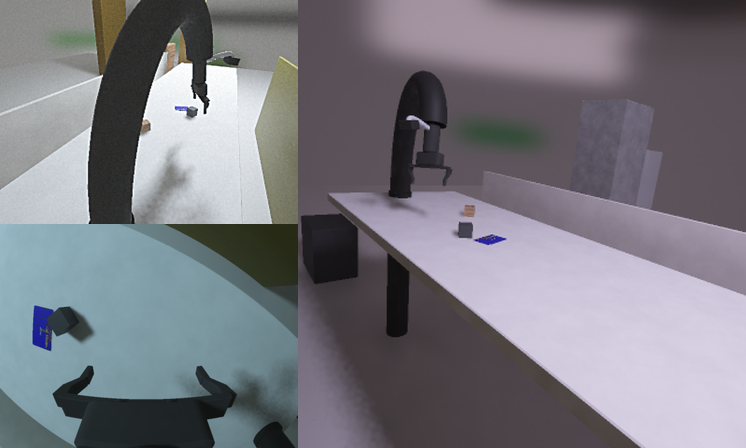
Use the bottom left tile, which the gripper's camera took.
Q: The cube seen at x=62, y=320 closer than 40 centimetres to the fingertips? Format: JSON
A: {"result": true}
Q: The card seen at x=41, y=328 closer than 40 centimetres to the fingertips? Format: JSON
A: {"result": true}
